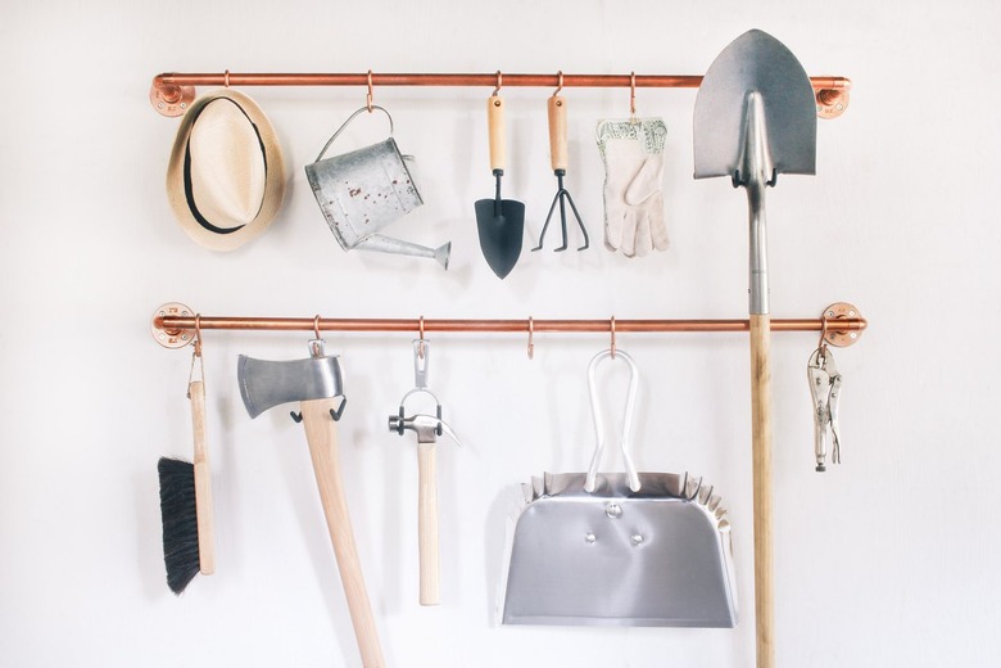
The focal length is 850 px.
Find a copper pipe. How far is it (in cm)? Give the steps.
Pixel: (507, 325)
Edge pixels: (153, 325), (866, 325)
Span in the image = 866 − 153 = 713 px
Actual span ≈ 124.5 cm
Distance = focal length × actual span ÷ span in the image = 850 × 124.5 ÷ 713 = 148.4 cm
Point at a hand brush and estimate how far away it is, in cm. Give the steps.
Pixel: (188, 500)
Edge pixels: (180, 592), (195, 328)
Span in the image = √((195 − 180)² + (592 − 328)²) = 264 px
Actual span ≈ 47.3 cm
Distance = focal length × actual span ÷ span in the image = 850 × 47.3 ÷ 264 = 152.3 cm
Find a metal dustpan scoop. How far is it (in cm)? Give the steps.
Pixel: (620, 546)
Edge pixels: (512, 536), (730, 556)
Span in the image = √((730 − 512)² + (556 − 536)²) = 219 px
Actual span ≈ 38.8 cm
Distance = focal length × actual span ÷ span in the image = 850 × 38.8 ÷ 219 = 150.6 cm
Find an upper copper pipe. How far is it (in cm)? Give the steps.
Pixel: (492, 77)
Edge pixels: (153, 82), (846, 82)
Span in the image = 846 − 153 = 693 px
Actual span ≈ 120.7 cm
Distance = focal length × actual span ÷ span in the image = 850 × 120.7 ÷ 693 = 148.0 cm
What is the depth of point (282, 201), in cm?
157.6
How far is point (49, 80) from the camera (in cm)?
158.8
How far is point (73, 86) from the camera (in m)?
1.59
